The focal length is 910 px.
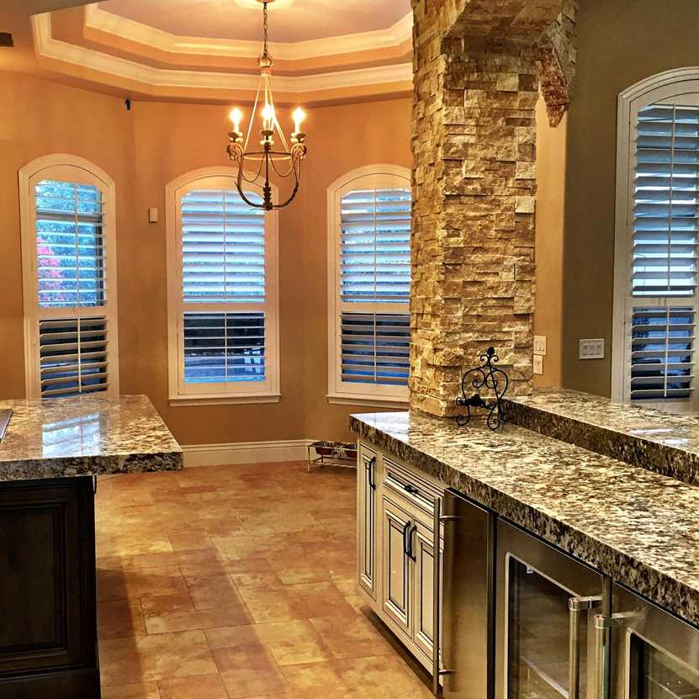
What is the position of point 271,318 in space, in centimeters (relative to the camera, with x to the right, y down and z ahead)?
(-65, -26, 747)

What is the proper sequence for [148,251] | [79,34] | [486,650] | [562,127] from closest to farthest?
[486,650]
[562,127]
[79,34]
[148,251]

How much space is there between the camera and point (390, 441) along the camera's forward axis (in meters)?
3.54

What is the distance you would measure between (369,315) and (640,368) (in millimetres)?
2712

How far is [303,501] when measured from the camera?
6302 millimetres

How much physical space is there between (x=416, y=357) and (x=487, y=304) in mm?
453

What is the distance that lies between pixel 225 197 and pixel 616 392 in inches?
144

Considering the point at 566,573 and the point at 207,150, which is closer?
the point at 566,573

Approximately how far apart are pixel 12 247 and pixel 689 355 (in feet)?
14.7

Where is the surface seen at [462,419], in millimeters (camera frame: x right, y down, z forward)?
(489, 303, 3949)

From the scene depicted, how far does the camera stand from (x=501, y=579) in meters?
2.66

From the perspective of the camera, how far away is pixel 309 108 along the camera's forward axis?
7.29 m

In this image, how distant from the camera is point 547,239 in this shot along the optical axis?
4894 millimetres

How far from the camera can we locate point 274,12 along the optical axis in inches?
238

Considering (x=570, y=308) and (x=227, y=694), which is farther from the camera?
(x=570, y=308)

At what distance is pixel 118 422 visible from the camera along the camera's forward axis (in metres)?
3.73

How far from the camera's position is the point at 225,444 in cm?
748

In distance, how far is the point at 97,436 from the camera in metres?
3.42

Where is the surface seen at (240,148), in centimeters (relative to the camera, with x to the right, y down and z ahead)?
(-68, -125, 567)

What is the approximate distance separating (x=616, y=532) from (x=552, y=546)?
0.69 ft

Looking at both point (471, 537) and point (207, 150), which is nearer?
point (471, 537)

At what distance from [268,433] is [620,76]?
408 centimetres

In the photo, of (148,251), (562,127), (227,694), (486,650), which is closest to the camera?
(486,650)
